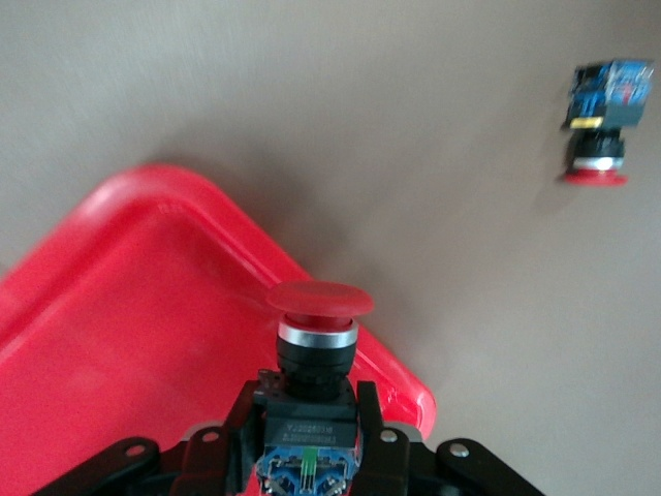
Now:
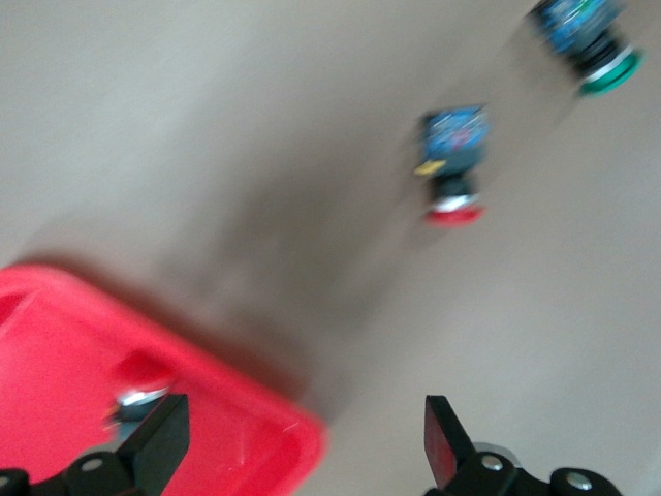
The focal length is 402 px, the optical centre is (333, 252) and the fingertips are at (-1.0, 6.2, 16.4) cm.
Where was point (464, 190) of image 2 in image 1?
[617, 151]
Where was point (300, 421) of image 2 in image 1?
[424, 393]
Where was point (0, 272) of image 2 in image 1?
[136, 170]
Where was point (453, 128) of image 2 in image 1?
[620, 81]
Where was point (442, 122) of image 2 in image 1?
[610, 73]
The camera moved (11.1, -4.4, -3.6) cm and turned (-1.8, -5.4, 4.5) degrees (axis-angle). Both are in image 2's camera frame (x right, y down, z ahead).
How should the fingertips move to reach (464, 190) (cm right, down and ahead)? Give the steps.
Match in image 1: (617, 151)
Lens distortion: small
Without the rotation = (617, 151) rotated by (1.8, 5.4, -4.5) degrees = (671, 104)
Parallax in x = 671 - 464 = 207 px
Pixels from centre = 671 - 333 = 338 px
Depth = (focal length * move right - pixels from centre * move ahead) / parallax = (402 * 11.1 - 338 * (-3.6)) / 207 = (4462.2 - (-1216.8)) / 207 = 5679 / 207 = 27.4 cm
Right of the camera = (x - centre x) * depth / focal length = (464 - 333) * 27.4 / 402 = 8.9 cm
Down from the camera = (y - centre y) * depth / focal length = (190 - 252) * 27.4 / 402 = -4.2 cm
Offset = (right, down, depth) - fingertips = (8.9, -4.2, 27.4) - (-1.0, 6.2, 16.4) = (9.9, -10.4, 11.0) cm
Between the fingers? no
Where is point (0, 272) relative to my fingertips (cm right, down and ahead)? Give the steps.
Match in image 1: (136, 170)
Lens distortion: small
Without the rotation = (136, 170) rotated by (1.8, 5.4, -4.5) degrees = (174, 174)
Parallax in x = 174 - 0 = 174 px
Pixels from centre = 174 - 333 = -159 px
Depth = (focal length * move right - pixels from centre * move ahead) / parallax = (402 * 11.1 - (-159) * (-3.6)) / 174 = (4462.2 - 572.4) / 174 = 3889.8 / 174 = 22.4 cm
Right of the camera ~ -18.8 cm
Down from the camera ~ 1.1 cm
Offset = (right, down, depth) - fingertips = (-18.8, 1.1, 22.4) - (-1.0, 6.2, 16.4) = (-17.8, -5.1, 6.0) cm
Between the fingers? no
